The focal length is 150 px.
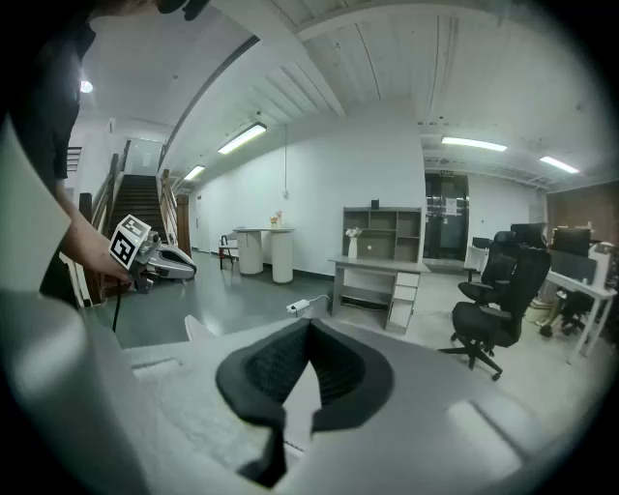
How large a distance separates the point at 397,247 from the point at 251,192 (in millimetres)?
2750

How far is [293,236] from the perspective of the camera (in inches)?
94.33

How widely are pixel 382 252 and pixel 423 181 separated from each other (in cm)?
102.4

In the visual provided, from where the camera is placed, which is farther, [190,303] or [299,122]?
[299,122]

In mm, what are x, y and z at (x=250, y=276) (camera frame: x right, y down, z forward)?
(-994, 469, 2313)

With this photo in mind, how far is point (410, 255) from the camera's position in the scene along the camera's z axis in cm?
155.3

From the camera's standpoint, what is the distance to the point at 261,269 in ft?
8.28

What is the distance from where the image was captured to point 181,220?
5.711 feet

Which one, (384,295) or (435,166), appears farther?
(435,166)

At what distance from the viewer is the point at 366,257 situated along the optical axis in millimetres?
1728

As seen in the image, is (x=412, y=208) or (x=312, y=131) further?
(x=312, y=131)

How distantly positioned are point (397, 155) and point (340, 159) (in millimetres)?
770

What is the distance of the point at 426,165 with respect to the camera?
2.50 metres

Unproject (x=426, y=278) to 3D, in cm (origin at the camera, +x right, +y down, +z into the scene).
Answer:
(265.8, 71.4, 281.0)

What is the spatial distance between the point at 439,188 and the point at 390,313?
3.53 metres

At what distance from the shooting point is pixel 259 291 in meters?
1.77

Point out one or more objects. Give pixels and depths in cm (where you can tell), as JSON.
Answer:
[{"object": "staircase", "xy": [135, 203]}, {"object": "grey desk", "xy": [377, 276]}, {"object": "power strip", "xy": [299, 305], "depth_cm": 138.1}, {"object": "white table", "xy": [256, 247], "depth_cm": 237.5}, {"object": "black office chair", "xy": [500, 313]}]

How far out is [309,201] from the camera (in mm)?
2176
